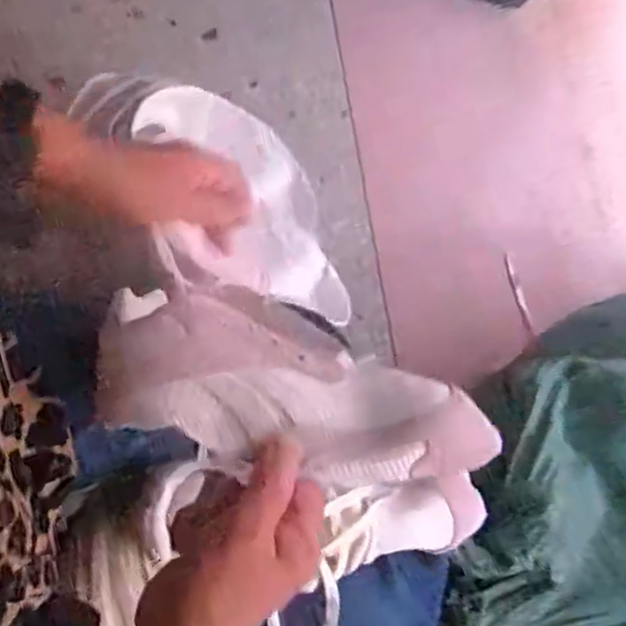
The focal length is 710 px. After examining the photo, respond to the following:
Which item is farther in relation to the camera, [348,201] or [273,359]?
[348,201]

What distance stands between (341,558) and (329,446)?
0.16m

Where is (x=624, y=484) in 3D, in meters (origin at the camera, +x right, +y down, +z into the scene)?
(0.310, 0.171, 0.794)

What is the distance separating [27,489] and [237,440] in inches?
6.78

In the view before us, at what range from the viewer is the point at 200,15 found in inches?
37.85

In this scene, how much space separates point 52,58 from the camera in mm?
931

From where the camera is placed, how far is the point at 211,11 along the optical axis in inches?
37.86

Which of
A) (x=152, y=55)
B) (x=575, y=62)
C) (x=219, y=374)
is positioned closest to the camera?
(x=219, y=374)

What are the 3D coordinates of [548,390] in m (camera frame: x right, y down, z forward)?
(0.231, 0.075, 0.767)

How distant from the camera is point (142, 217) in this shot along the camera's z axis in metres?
0.44

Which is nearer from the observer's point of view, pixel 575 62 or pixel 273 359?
pixel 273 359

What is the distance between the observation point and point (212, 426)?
1.196 ft

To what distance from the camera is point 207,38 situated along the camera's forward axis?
3.174 ft

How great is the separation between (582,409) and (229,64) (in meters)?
0.63

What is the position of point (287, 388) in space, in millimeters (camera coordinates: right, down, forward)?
(-16, 38, 378)

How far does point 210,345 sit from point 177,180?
12.4 cm

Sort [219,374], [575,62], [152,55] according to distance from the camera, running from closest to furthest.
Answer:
1. [219,374]
2. [152,55]
3. [575,62]

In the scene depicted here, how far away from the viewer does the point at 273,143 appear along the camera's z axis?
2.471 ft

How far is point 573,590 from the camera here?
0.81m

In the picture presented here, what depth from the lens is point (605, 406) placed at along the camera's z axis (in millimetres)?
772

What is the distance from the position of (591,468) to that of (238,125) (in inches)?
19.96

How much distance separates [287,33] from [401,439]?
0.76 m

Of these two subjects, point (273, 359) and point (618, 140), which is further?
point (618, 140)
